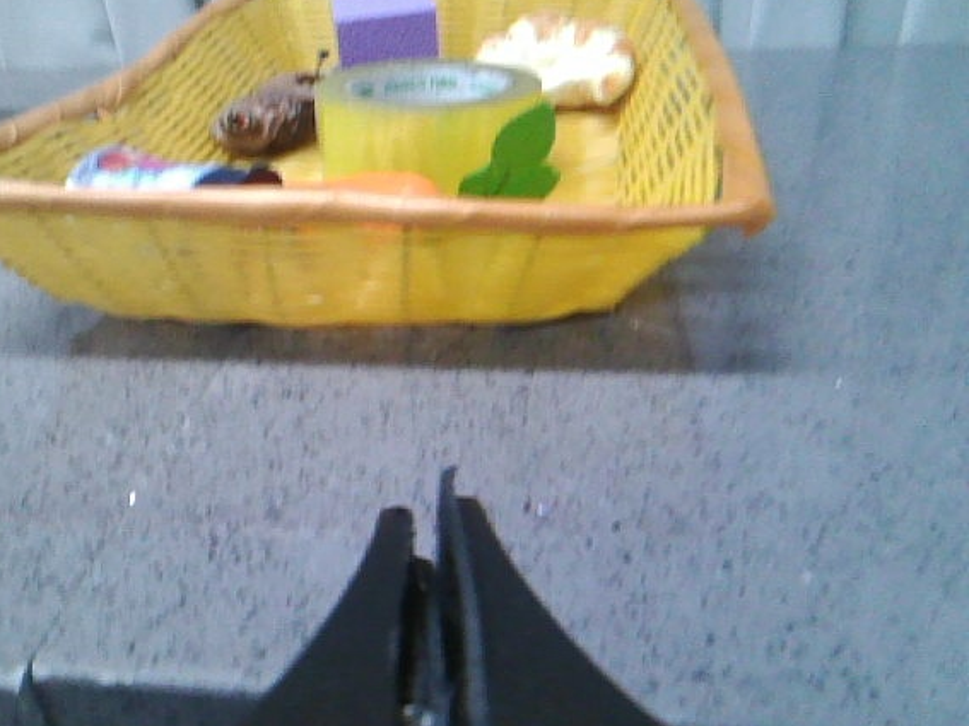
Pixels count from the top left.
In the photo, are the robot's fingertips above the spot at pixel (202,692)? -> Yes.
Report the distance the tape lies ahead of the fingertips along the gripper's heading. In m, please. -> About 0.276 metres.
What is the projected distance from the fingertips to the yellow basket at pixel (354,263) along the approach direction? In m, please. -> About 0.169 metres.
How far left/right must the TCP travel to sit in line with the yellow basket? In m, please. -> Left: 0.025 metres.
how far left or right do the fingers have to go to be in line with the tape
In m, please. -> Left: 0.001 metres.
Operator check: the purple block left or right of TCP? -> Left.
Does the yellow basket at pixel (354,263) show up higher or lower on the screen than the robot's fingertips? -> Higher.
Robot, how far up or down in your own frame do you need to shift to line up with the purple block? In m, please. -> Up: 0.070 metres.
